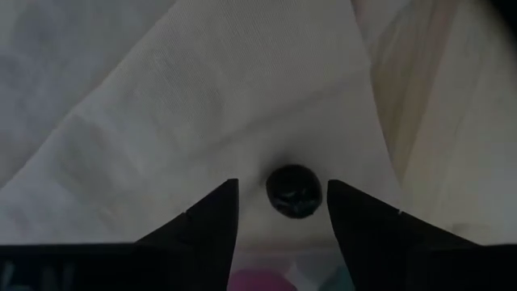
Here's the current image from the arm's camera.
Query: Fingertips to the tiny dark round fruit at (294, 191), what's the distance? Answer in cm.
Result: 0.4 centimetres
